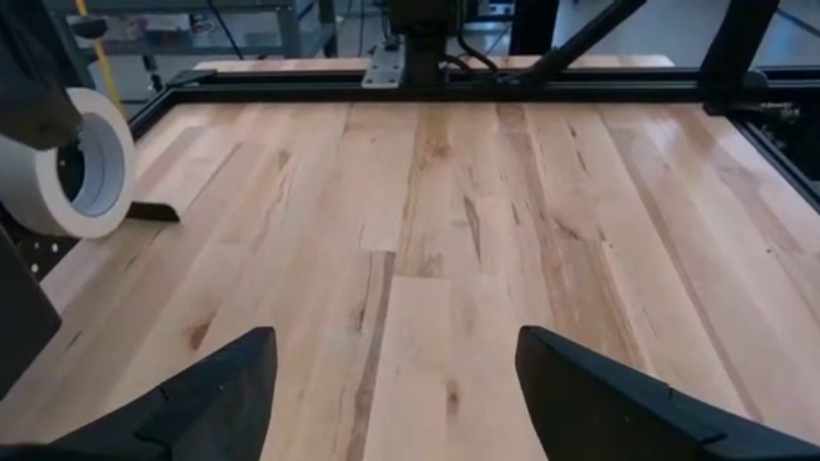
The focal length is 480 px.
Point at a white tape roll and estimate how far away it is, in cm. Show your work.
Position in the image: (86, 216)
Opposite edges: (6, 209), (131, 136)
Size in the image = √((131 - 6)² + (209 - 136)²) = 145 px
Actual size ≈ 11.9 cm
Distance = focal length · actual size / size in the image = 480 · 11.9 / 145 = 39.4 cm
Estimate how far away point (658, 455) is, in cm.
6.5
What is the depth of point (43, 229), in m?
0.358
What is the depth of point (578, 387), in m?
0.083
